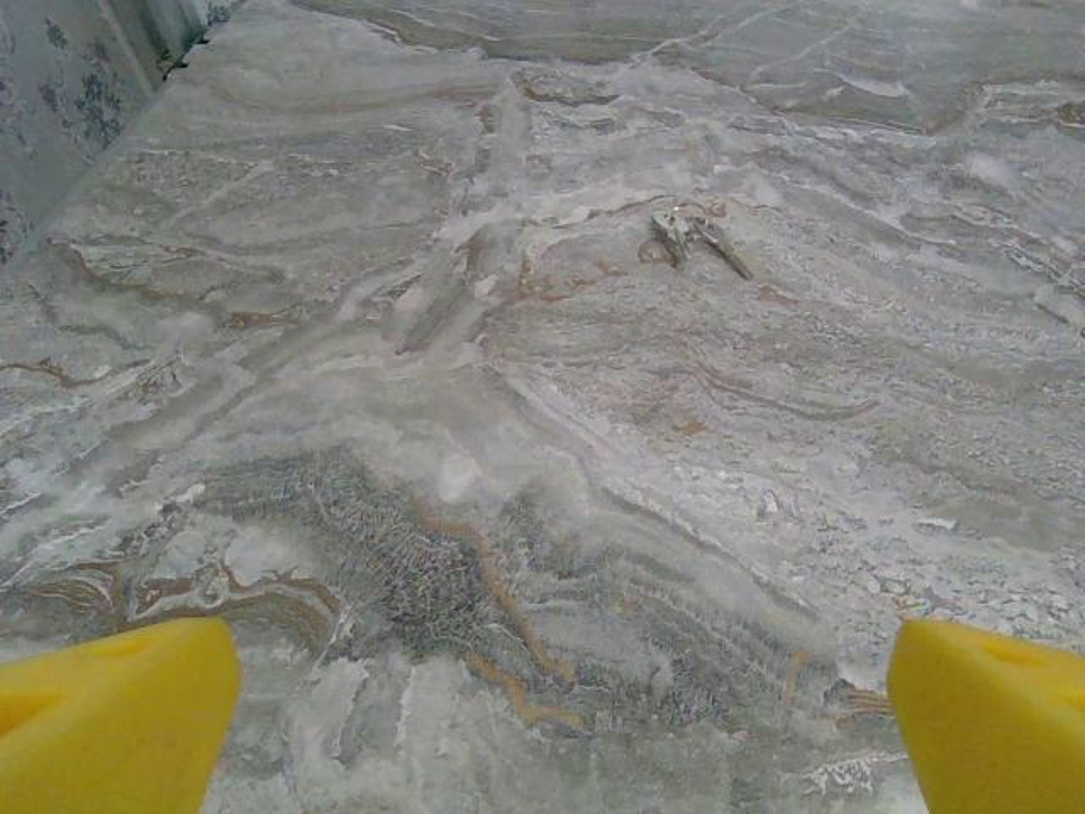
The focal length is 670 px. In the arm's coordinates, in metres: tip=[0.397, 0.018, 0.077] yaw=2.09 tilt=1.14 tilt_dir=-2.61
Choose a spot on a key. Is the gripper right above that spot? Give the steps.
Key: pixel (702, 229)
Spot straight below the gripper: (568, 757)
Offset right in the image ≈ 0.050 m
Offset up in the image ≈ 0.172 m
Image right, in the arm's axes = (cos(yaw), sin(yaw)) = (cos(2.09), sin(2.09)) = (-0.496, 0.868)
Image up, in the arm's axes = (-sin(yaw), cos(yaw)) = (-0.868, -0.496)
Move = offset right × image right + offset up × image up = 0.050 × (-0.496, 0.868) + 0.172 × (-0.868, -0.496) = (-0.174, -0.042) m
New position = tip + move = (0.397, 0.018) + (-0.174, -0.042) = (0.223, -0.024) m
Length of the move = √((-0.174)² + (-0.042)²) = 0.179 m
Lined up (within 0.02 m)? 0.179 ≥ 0.02, so no
